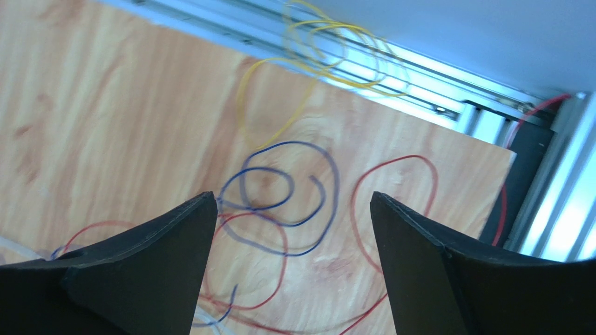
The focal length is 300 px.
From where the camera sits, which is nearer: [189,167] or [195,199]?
[195,199]

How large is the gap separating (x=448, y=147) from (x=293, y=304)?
20.6 centimetres

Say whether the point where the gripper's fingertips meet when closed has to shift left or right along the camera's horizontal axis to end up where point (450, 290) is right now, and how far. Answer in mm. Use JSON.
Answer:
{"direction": "right", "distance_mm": 39}

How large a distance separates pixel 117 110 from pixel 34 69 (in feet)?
0.288

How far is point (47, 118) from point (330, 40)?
27.8 centimetres

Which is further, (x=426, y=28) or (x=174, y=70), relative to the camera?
(x=174, y=70)

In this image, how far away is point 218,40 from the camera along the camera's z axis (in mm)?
272

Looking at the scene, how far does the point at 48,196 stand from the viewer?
29.1cm

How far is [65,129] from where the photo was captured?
0.935 ft

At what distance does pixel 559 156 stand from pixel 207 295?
13.83 inches

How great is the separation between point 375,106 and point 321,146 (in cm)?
6.0

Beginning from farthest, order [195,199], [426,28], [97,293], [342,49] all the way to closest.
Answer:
1. [342,49]
2. [426,28]
3. [195,199]
4. [97,293]

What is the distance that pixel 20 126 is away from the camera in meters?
0.287

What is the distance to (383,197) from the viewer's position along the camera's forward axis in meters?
0.132

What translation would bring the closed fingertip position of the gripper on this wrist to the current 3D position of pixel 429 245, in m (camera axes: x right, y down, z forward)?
(0.039, 0.005, -0.065)

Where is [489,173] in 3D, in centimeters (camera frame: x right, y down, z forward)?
(17.7, 0.6, 26.9)

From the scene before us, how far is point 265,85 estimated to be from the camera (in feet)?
0.894

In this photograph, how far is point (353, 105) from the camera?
27.0 cm

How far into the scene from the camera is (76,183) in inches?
11.37

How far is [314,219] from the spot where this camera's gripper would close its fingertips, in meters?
0.136

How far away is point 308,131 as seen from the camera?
274 mm

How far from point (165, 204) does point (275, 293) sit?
13.6 centimetres

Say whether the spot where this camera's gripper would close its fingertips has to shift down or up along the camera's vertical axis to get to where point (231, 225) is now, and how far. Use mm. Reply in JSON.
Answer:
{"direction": "down", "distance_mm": 39}

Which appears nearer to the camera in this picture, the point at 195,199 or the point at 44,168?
the point at 195,199

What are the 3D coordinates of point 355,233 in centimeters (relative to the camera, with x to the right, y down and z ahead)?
(5.7, 6.3, 28.0)

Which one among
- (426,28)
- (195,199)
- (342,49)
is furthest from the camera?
(342,49)

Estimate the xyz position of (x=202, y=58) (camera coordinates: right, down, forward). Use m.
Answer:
(-0.084, -0.099, 0.273)
